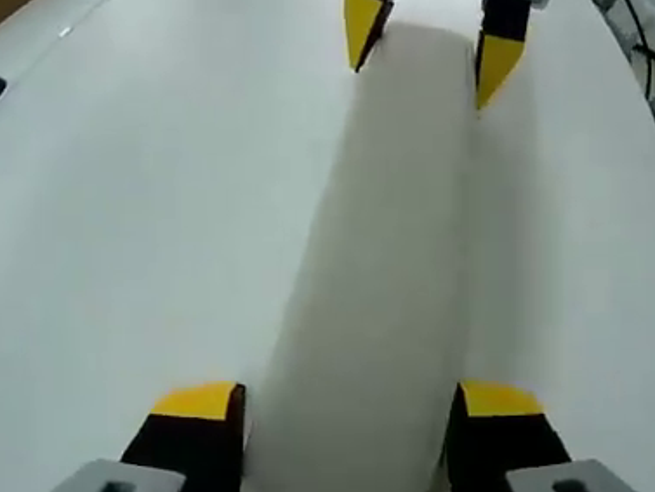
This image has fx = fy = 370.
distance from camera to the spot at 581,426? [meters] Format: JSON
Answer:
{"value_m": 0.107}
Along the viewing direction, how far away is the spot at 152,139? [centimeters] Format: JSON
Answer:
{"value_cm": 18.5}
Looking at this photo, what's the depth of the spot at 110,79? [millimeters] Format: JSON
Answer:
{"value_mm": 219}
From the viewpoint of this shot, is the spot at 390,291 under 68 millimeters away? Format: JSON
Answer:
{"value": false}
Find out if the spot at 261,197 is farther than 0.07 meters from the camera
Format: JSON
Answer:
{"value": true}
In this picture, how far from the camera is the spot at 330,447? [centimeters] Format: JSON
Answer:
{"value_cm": 8.9}
